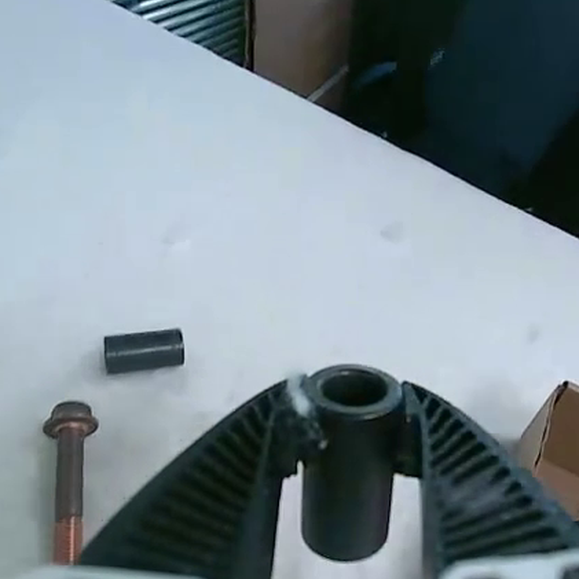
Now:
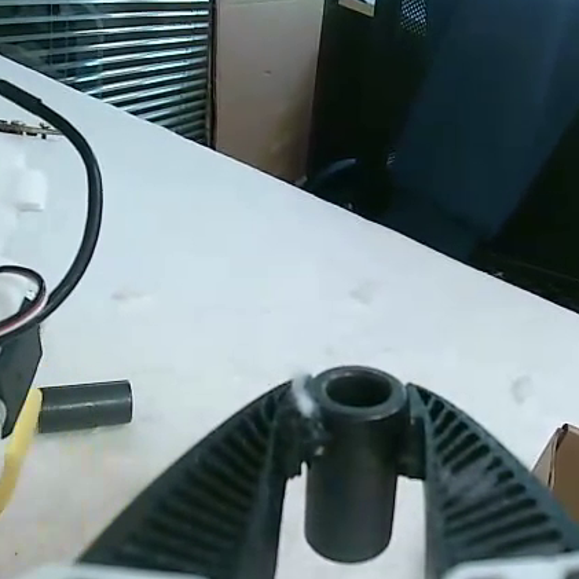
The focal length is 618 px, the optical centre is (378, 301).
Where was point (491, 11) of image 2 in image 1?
out of view
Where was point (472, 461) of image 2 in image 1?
on the gripper
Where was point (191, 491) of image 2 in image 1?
on the gripper
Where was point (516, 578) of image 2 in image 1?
on the gripper
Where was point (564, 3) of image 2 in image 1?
out of view
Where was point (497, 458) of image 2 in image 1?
on the gripper
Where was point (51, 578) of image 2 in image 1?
on the gripper
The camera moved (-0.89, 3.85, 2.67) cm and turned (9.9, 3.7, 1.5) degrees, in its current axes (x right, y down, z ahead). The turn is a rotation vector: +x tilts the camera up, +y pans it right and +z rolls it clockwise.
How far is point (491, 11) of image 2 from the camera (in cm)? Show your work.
In image 1: out of view, so can't triangulate
Estimated depth ≈ 57.2 cm
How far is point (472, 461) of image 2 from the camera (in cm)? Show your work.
In image 1: it moves with the camera, so can't triangulate
Estimated depth ≈ 10.5 cm
